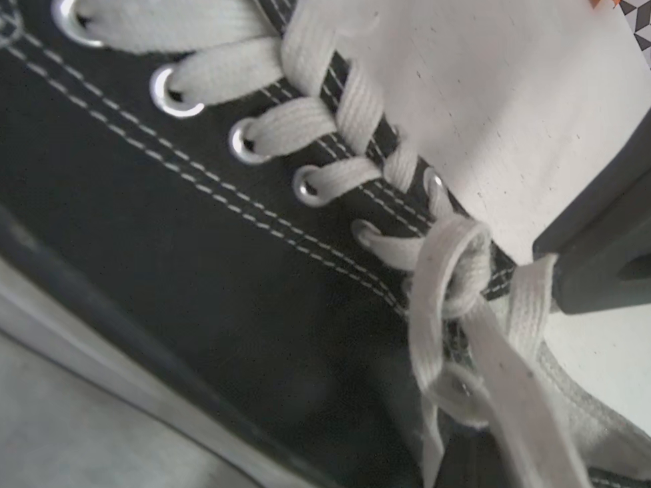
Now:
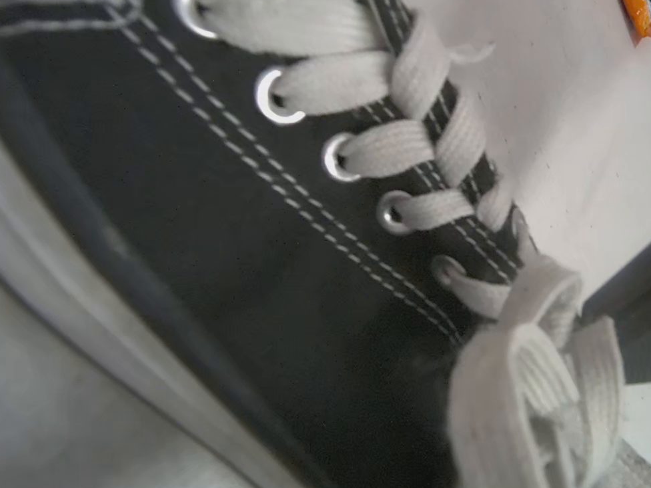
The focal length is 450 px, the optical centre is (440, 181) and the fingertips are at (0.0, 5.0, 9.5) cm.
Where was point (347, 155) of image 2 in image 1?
[253, 138]
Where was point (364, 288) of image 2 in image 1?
[291, 260]
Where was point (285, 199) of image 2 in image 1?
[196, 186]
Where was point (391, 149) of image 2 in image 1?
[290, 126]
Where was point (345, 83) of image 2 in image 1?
[236, 70]
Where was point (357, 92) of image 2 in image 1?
[250, 78]
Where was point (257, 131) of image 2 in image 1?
[158, 126]
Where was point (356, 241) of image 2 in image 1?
[277, 217]
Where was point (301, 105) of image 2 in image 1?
[198, 97]
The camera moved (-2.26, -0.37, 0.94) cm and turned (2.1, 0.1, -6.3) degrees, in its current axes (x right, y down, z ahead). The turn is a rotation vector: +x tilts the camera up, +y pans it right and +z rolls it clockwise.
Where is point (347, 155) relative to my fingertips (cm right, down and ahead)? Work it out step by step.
In image 1: (253, 138)
Lens distortion: small
Corrected for the turn = (253, 138) rotated by (-2.1, -0.1, 6.3) degrees = (258, 134)
Shift in x = 258 - 347 = -89 px
Pixels from centre = 258 - 440 = -182 px
Depth = (focal length * move right - pixels from centre * move ahead) / shift = (450 * (-2.26) - (-182) * 0.94) / (-89) = (-1017 - (-171.08)) / (-89) = -845.92 / (-89) = 9.5 cm
Right of the camera = (x - centre x) * depth / focal length = (347 - 440) * 9.5 / 450 = -2.0 cm
Down from the camera = (y - centre y) * depth / focal length = (155 - 181) * 9.5 / 450 = -0.5 cm
From the fingertips = (right, down, depth) - fingertips = (-2.0, -0.5, 9.5) - (0.0, 5.0, 9.5) = (-2.0, -5.5, 0.0) cm
Between the fingers? no
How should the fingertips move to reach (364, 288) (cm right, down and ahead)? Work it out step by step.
In image 1: (291, 260)
Lens distortion: small
Corrected for the turn = (291, 260) rotated by (-2.1, -0.1, 6.3) degrees = (280, 260)
Shift in x = 280 - 364 = -84 px
Pixels from centre = 280 - 440 = -160 px
Depth = (focal length * move right - pixels from centre * move ahead) / shift = (450 * (-2.26) - (-160) * 0.94) / (-84) = (-1017 - (-150.4)) / (-84) = -866.6 / (-84) = 10.3 cm
Right of the camera: about -1.8 cm
Down from the camera: about 2.3 cm
From the fingertips = (right, down, depth) - fingertips = (-1.8, 2.3, 10.3) - (0.0, 5.0, 9.5) = (-1.8, -2.7, 0.8) cm
Between the fingers? no
